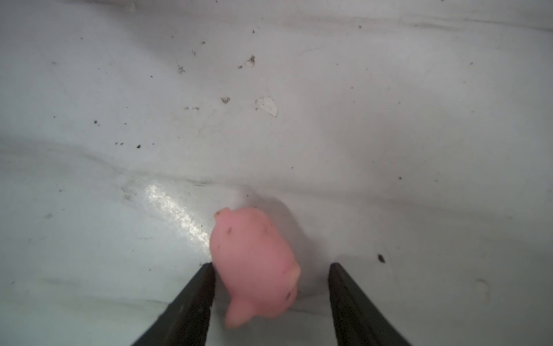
(1) Lateral offset, tool tip to the pale pink pig at pixel 256,265, in centimeters? Digits only. Use signs: + is left.
Solution: 0.4
(2) From the camera, how far is the pale pink pig at pixel 256,265, in centimeters? Digits only.
Solution: 7.9
(3) gripper cam: up or down to line up with the pale pink pig at pixel 256,265?
Solution: up
